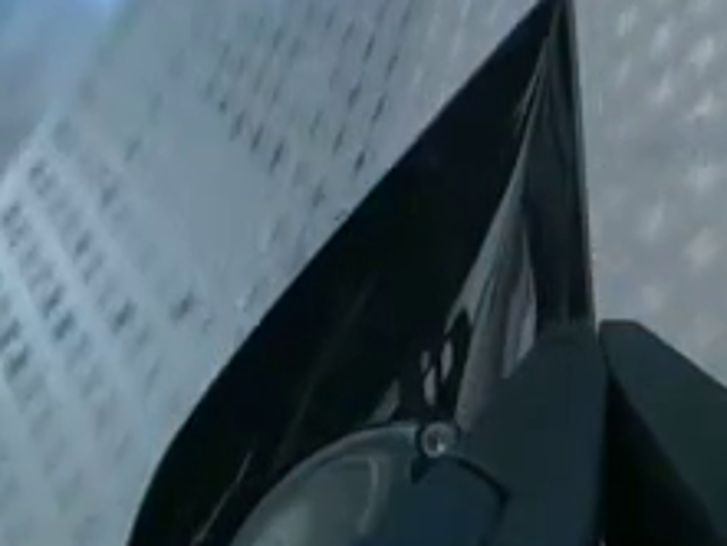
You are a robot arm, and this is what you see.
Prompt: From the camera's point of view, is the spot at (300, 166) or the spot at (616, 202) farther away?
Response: the spot at (300, 166)

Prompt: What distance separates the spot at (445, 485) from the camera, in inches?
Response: about 2.8 inches

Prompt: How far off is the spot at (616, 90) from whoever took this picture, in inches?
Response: about 7.5 inches

